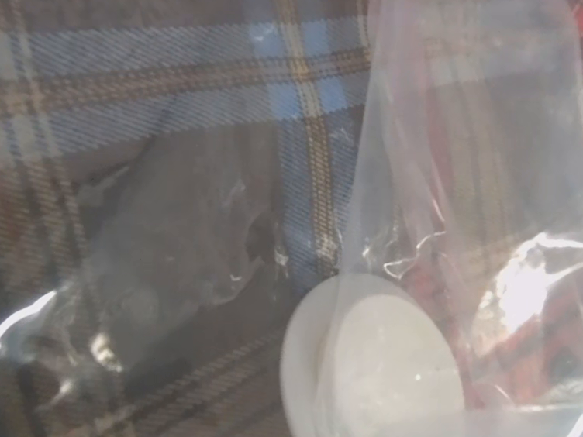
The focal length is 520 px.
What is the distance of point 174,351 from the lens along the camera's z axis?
110 mm

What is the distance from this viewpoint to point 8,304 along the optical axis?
90mm

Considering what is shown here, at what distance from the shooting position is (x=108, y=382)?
4.00 inches

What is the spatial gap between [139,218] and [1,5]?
43mm

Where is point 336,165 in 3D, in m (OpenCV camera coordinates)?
(0.012, -0.013, 0.134)

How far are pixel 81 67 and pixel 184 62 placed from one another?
0.070 ft

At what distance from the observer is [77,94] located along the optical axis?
94mm

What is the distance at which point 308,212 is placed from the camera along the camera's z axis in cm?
12.8

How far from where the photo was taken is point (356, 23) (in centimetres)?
13.7

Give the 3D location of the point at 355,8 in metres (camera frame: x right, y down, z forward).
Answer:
(0.017, -0.052, 0.137)

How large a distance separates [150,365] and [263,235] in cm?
3.6

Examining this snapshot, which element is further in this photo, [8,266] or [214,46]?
[214,46]

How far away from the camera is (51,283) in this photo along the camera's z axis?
0.09 m

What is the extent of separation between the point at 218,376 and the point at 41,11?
3.07 inches

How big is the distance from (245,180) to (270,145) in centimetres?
1.0

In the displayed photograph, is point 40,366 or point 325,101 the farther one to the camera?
point 325,101

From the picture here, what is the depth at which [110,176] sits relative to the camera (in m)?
0.10

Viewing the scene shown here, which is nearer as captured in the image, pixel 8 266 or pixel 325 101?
pixel 8 266

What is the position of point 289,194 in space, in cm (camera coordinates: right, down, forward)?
(0.0, -0.5, 12.4)

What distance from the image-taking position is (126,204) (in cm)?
10.1

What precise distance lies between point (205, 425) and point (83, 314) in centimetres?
3.8
